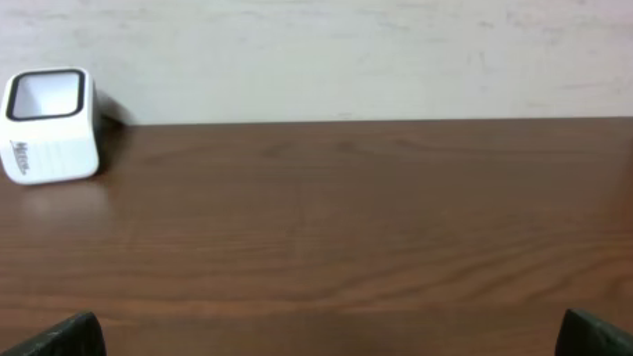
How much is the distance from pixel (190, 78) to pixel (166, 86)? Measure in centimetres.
approx. 3.3 cm

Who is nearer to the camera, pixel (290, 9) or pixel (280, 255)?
pixel (280, 255)

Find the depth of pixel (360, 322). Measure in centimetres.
approx. 31.1 cm

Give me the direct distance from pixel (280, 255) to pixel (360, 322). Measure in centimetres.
approx. 9.4 cm

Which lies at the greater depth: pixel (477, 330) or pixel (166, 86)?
pixel (166, 86)

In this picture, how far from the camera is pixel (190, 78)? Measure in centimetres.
approx. 58.1 cm

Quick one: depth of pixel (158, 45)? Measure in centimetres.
approx. 55.7 cm

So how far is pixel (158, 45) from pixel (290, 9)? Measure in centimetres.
approx. 16.7 cm

